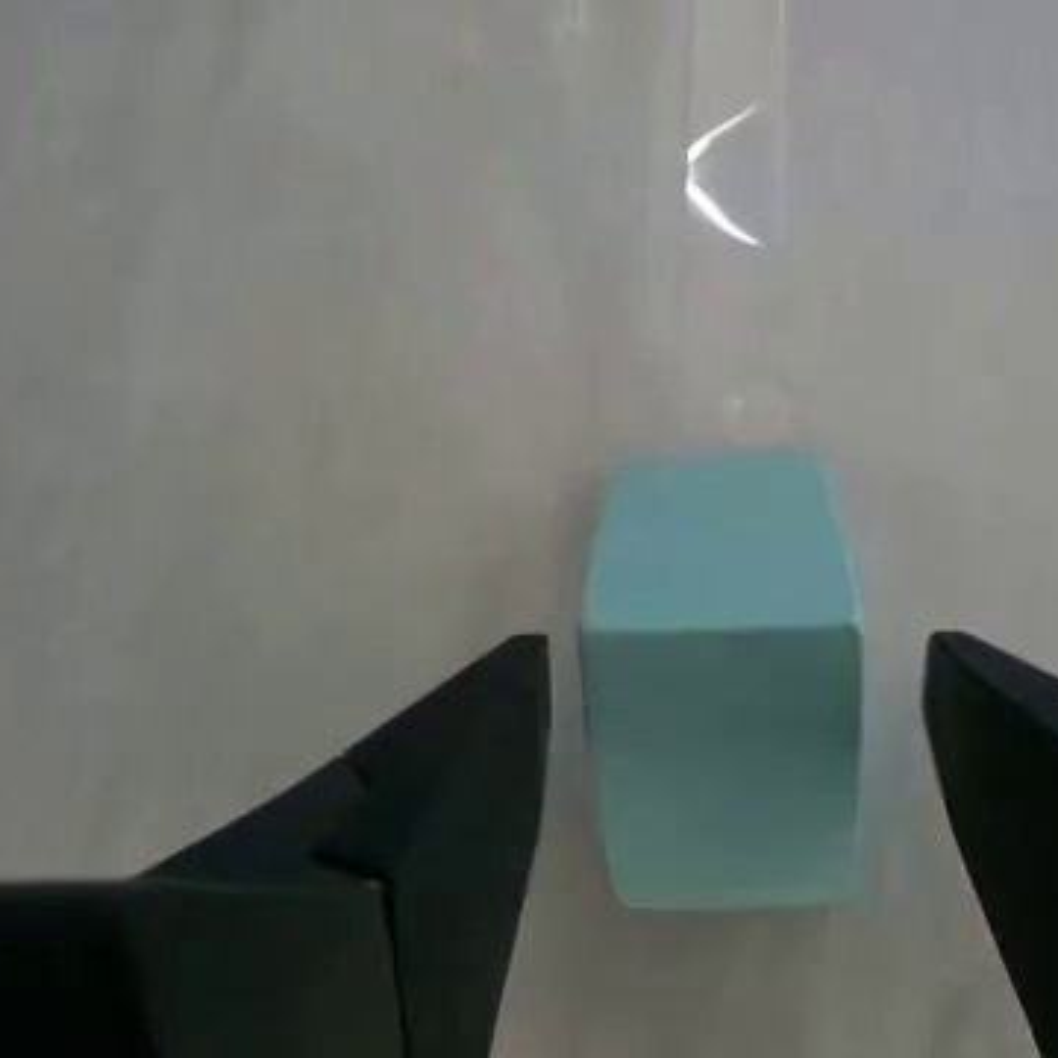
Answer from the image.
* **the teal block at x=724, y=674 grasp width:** 3.0 cm
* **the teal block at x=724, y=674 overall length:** 5.8 cm
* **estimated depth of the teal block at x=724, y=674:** 10.2 cm
